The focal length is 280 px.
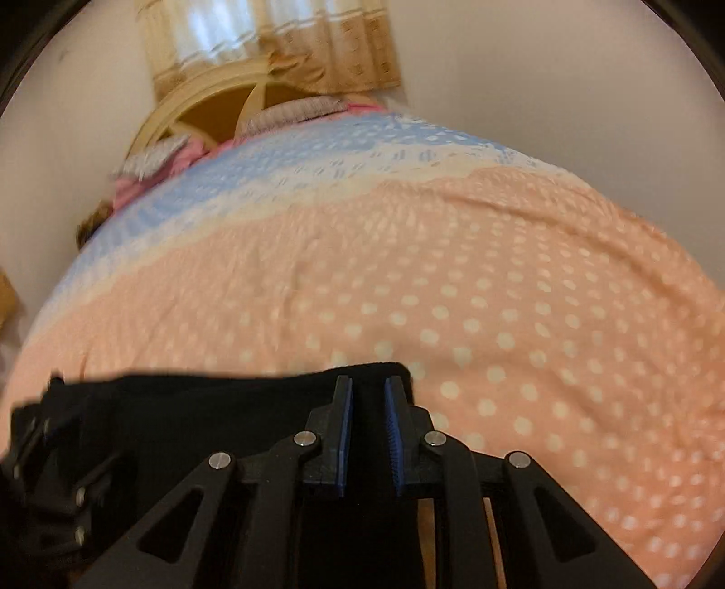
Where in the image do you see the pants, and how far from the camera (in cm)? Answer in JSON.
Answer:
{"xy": [204, 416], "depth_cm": 12.3}

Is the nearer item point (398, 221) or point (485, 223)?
point (485, 223)

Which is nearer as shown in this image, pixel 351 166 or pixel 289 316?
pixel 289 316

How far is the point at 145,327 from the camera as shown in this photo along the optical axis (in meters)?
0.19

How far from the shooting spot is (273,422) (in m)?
0.12

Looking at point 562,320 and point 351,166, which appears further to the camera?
point 351,166

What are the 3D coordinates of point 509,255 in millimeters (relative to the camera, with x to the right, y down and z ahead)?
(102, -40, 174)

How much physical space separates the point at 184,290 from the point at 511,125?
64.31 inches

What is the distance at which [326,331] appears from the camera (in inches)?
5.93

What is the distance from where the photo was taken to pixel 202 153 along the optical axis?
108.4cm

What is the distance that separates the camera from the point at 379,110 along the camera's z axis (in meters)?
1.03

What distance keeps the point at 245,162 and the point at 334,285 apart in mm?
708

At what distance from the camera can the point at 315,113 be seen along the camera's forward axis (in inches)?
44.54

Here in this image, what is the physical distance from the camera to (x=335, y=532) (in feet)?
0.27

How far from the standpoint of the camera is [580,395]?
0.10 metres

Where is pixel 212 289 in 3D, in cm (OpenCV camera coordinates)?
(-12.6, -1.9, 20.7)

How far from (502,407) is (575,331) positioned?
6.6 cm

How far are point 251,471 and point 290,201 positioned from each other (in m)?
0.36
